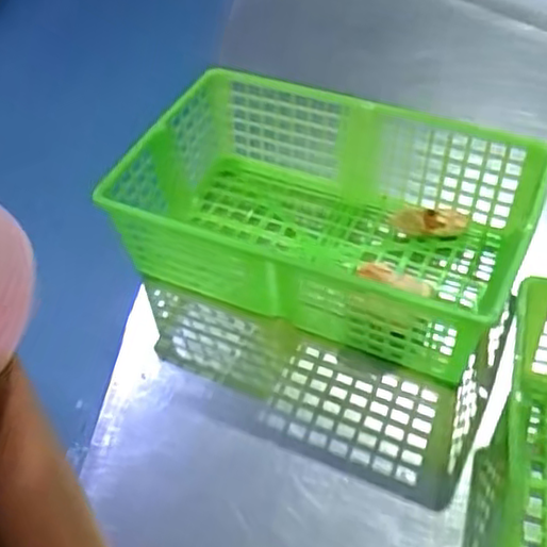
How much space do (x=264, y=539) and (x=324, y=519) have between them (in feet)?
0.145

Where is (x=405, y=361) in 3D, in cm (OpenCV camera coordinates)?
(10.7, 7.1, 59.3)

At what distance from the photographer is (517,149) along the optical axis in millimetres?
630

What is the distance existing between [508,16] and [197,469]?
0.736 m

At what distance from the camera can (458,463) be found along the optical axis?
547 mm

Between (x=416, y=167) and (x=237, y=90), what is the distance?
18.8 cm

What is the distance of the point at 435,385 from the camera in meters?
0.585

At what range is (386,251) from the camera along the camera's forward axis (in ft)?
2.222

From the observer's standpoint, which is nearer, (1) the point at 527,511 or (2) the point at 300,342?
(1) the point at 527,511

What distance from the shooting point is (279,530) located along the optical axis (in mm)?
512

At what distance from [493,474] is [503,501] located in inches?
0.85

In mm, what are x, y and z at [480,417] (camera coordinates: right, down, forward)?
(159, 111, 568)

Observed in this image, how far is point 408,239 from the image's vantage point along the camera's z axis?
2.228 ft

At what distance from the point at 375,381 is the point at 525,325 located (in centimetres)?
12.3

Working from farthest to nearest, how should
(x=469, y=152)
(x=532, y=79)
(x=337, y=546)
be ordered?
(x=532, y=79), (x=469, y=152), (x=337, y=546)

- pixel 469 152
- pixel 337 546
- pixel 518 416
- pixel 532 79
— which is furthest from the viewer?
pixel 532 79

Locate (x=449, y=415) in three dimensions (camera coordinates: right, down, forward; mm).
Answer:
(136, 110, 570)

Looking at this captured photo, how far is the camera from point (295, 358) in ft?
1.998

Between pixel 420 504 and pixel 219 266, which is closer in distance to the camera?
pixel 420 504

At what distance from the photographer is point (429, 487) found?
534 millimetres

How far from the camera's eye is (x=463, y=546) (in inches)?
20.10

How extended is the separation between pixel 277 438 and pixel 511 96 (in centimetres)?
50.9

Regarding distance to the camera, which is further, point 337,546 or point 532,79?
point 532,79
